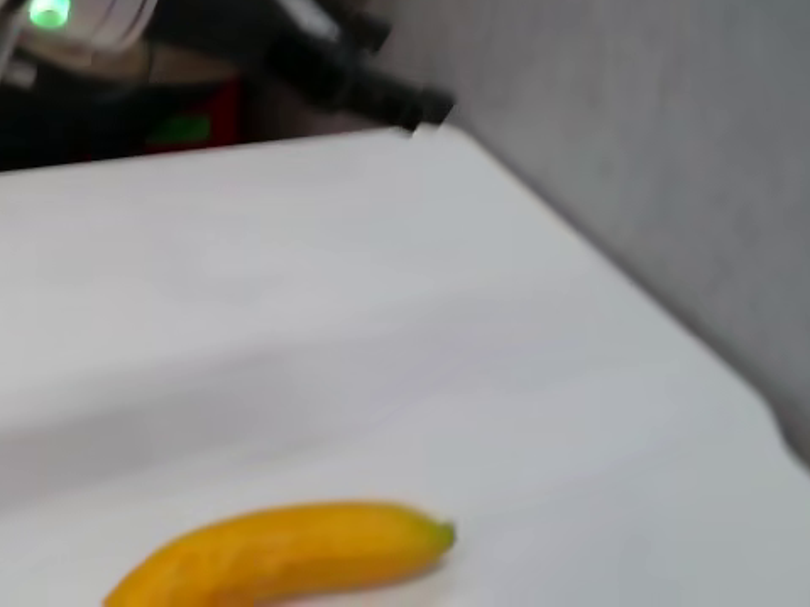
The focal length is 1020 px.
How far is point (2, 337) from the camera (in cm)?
58.8
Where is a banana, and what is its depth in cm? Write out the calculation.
Location: (286, 553)
Opposite edges: (118, 582), (454, 526)
Apparent size = sqrt((454 - 118)^2 + (582 - 526)^2) = 341 px
Physical size ≈ 15.8 cm
Distance from the camera = focal length * physical size / apparent size = 1020 * 15.8 / 341 = 47.3 cm
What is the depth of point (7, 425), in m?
0.535
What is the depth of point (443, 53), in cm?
99.5
